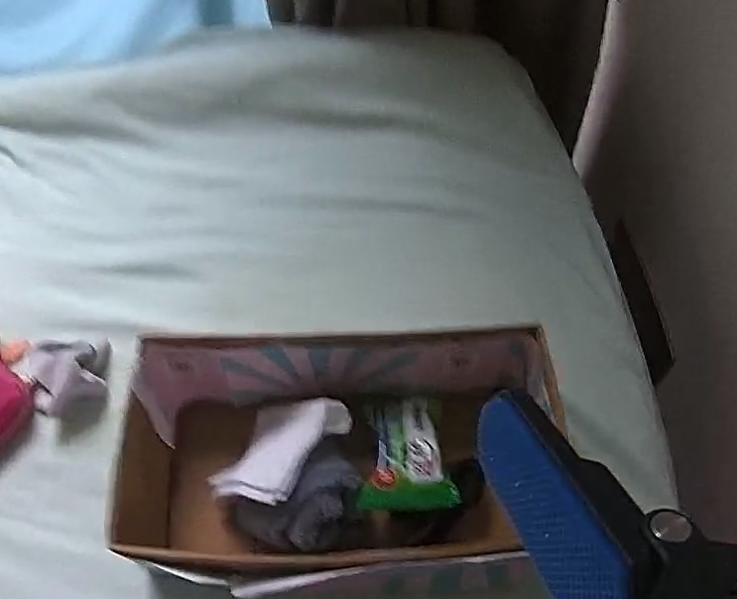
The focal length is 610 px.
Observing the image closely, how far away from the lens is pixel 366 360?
1.567 feet

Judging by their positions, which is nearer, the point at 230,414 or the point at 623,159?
the point at 230,414

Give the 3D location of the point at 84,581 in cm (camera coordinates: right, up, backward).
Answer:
(-21.8, -24.3, -42.9)

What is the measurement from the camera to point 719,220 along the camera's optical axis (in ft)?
2.12

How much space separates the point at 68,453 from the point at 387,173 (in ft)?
1.48

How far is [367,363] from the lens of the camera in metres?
0.48

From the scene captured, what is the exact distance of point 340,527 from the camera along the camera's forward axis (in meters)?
0.43

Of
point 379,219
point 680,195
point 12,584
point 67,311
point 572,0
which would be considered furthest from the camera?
point 572,0

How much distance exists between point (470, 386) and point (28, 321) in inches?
17.48

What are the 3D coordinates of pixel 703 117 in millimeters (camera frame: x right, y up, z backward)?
(429, 201, -651)

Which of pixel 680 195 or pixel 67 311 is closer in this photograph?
pixel 67 311

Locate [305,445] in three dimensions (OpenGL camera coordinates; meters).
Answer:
(-0.042, -0.106, -0.431)

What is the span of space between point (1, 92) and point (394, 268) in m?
0.61

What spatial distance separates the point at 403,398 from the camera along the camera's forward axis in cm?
52.4

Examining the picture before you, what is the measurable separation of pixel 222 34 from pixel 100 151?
251 mm

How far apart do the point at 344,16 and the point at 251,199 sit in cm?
34.6

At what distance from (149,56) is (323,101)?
0.26 metres

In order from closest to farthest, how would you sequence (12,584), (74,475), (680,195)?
1. (12,584)
2. (74,475)
3. (680,195)

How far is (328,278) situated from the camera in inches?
24.00

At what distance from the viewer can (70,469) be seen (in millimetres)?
486

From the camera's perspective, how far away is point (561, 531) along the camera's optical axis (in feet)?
0.31

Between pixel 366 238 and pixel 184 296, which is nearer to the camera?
pixel 184 296

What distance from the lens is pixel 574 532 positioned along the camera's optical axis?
0.293 feet
